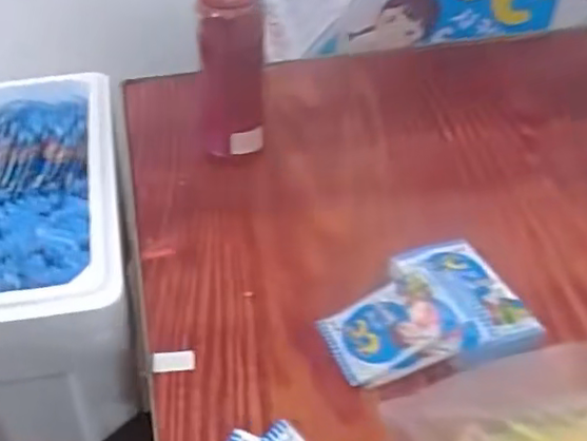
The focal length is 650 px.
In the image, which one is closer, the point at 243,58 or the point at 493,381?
the point at 493,381

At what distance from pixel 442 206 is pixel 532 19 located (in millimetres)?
404

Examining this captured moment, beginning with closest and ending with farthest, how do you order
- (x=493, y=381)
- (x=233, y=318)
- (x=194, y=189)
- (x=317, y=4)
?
(x=493, y=381) → (x=233, y=318) → (x=194, y=189) → (x=317, y=4)

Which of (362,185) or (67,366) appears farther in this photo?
(362,185)

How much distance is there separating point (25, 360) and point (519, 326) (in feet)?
1.322

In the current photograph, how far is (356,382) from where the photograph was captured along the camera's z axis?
515mm

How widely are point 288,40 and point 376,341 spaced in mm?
546

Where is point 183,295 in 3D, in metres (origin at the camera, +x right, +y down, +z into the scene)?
(-0.097, 0.065, 0.566)

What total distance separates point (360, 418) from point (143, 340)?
17.5 cm

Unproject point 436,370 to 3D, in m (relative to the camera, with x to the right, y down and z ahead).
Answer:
(0.100, 0.108, 0.512)

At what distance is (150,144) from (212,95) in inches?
3.51

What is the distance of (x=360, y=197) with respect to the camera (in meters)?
0.689

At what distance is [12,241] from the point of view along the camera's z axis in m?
0.740

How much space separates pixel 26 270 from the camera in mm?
706

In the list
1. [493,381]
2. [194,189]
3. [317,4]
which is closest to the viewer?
[493,381]

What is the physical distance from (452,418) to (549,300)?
6.56 inches

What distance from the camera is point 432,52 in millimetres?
907

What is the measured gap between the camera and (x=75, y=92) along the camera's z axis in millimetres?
812

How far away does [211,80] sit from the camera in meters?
0.660

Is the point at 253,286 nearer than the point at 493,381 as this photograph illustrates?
No

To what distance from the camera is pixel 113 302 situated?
0.542 m

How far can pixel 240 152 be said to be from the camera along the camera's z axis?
68.8 cm

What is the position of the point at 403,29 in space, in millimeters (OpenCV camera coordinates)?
(143, -258, 894)
